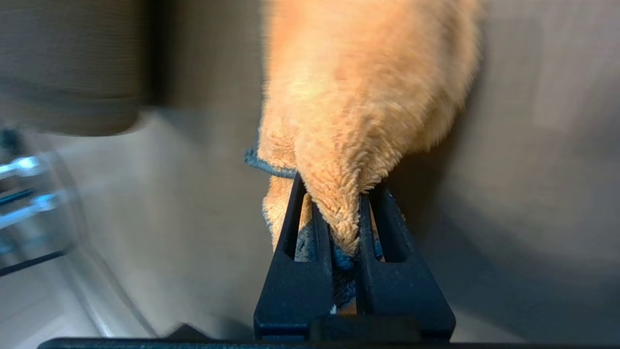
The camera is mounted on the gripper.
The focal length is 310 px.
Assess if the cloth seen at <368, 97> is at a larger distance from the camera than the point at <557, 325>. True or false?
=> False.
How much extra distance from the camera does the point at <222, 120> have compared with the floor seen at <533, 169>? (Unit: mm) Tell me briefly.
=> Around 106 millimeters deeper.
The point at <428, 217> is how far from the camera? (Unit: mm) Answer in a sentence.
=> The depth is 146 millimeters.
Say which is more distant from the camera: the point at <189, 114> or the point at <137, 24>. Answer in a sentence.
=> The point at <189, 114> is the more distant one.
